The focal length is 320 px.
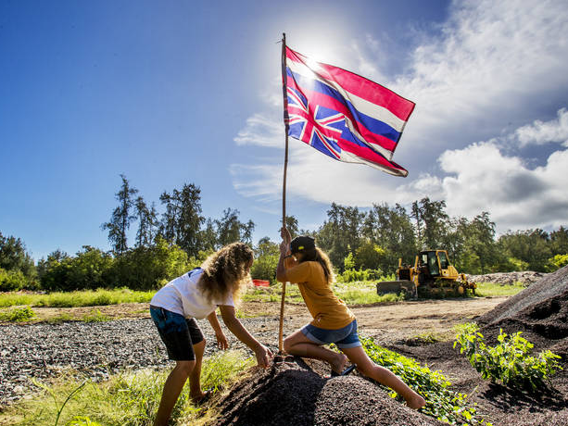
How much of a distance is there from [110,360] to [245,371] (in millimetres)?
3072

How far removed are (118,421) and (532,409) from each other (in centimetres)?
404

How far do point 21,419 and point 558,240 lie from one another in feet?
295

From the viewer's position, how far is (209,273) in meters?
2.82

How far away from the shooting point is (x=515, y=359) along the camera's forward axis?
3.93 meters

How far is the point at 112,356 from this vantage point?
5.74 m

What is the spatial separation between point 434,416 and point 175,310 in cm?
252

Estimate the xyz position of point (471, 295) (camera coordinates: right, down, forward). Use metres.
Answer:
(11.78, 5.27, 20.84)

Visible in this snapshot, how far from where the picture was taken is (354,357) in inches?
126

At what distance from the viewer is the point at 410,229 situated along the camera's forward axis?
58.6 meters

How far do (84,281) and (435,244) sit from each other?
52178 mm

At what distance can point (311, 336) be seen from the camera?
3451 mm

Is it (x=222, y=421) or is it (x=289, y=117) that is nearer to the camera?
(x=222, y=421)

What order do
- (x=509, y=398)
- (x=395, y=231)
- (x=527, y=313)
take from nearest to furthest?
(x=509, y=398) < (x=527, y=313) < (x=395, y=231)

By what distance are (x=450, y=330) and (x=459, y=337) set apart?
11.5 ft

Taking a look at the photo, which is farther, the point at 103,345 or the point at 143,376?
the point at 103,345

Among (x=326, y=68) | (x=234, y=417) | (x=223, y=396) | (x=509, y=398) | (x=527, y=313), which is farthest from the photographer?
(x=527, y=313)

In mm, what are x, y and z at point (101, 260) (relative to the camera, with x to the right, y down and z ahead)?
(-16559, 4321, 27889)

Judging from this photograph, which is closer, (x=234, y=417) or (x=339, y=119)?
(x=234, y=417)

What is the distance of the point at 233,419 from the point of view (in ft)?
8.13

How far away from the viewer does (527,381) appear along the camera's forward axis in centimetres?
399

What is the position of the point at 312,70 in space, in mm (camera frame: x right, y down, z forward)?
(418, -2139, 4894)

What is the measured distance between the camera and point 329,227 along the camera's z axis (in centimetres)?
6938
